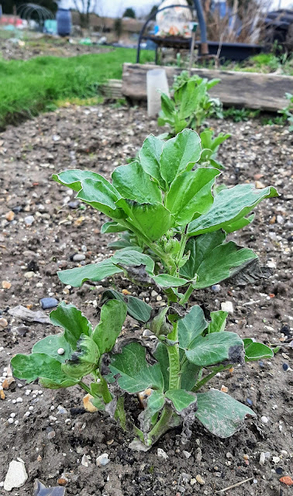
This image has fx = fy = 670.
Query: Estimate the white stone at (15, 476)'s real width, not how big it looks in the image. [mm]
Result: 16
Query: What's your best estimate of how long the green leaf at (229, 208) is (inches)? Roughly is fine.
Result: 3
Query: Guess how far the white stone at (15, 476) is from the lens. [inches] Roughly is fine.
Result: 21
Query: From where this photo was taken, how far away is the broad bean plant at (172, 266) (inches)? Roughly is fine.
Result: 19
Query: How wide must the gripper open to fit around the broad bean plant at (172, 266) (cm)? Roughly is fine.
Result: 16
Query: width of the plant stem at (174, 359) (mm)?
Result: 8
